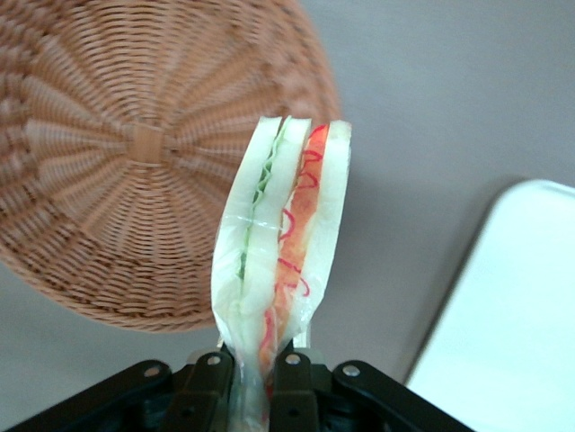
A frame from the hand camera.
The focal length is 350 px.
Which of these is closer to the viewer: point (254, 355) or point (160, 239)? point (254, 355)
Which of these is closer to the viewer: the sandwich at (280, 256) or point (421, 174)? the sandwich at (280, 256)
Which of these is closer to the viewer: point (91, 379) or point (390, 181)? point (390, 181)
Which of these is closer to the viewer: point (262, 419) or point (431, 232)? point (262, 419)
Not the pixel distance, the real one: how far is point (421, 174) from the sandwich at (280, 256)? about 199 mm
